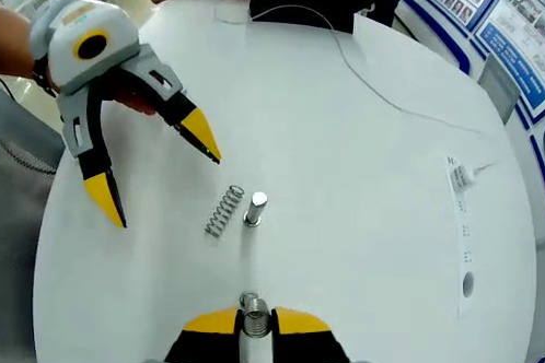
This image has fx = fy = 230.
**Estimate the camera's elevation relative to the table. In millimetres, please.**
About 216 millimeters

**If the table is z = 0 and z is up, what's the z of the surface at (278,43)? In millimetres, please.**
About 0 millimeters

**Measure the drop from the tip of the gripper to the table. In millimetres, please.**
About 79 millimeters

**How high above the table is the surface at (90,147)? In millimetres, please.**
About 79 millimeters

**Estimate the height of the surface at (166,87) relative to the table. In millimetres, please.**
About 80 millimeters

